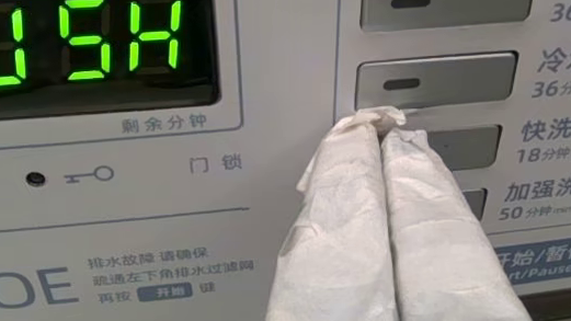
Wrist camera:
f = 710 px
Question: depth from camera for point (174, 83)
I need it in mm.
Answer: Estimated at 110 millimetres.

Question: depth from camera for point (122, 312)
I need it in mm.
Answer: Estimated at 146 millimetres.

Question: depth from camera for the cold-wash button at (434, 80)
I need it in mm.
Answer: Estimated at 115 millimetres.

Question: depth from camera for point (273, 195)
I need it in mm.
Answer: Estimated at 128 millimetres.

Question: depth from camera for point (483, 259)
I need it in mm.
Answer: Estimated at 96 millimetres.

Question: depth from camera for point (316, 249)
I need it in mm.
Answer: Estimated at 97 millimetres.

